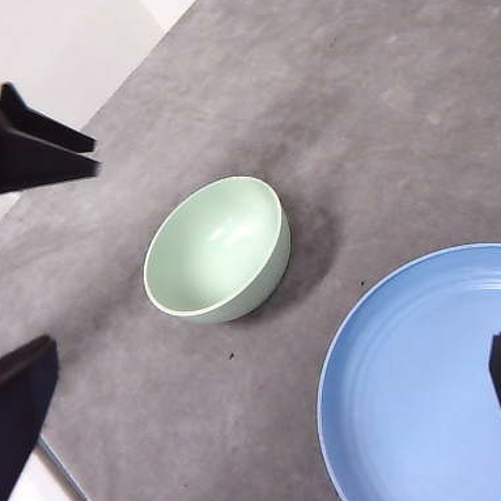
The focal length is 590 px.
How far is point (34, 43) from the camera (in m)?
1.269
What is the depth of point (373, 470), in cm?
36.2
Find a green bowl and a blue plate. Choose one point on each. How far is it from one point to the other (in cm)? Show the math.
Green bowl: pixel (217, 255), depth ≈ 55.1 cm
Blue plate: pixel (415, 442), depth ≈ 36.3 cm
Gap across the image ≈ 17.1 cm
Depth gap = 55.1 - 36.3 = 18.8 cm
Straight-line distance = √(gap across the image² + depth gap²) = √(17.1² + 18.8²) = 25.4 cm
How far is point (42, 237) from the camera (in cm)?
72.6
